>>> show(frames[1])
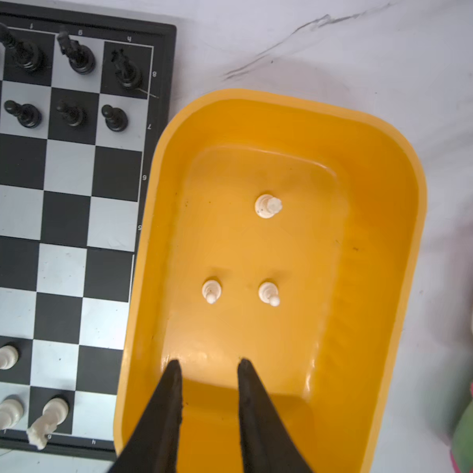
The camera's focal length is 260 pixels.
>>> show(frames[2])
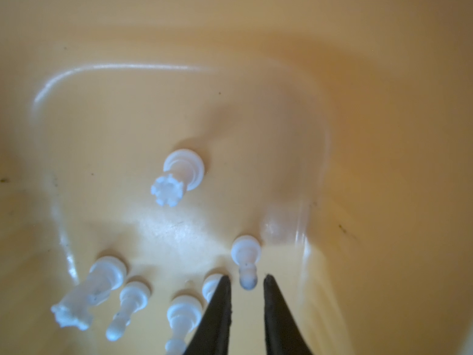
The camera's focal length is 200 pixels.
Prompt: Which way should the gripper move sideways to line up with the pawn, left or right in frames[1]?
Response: left

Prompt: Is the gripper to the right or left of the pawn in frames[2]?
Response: right

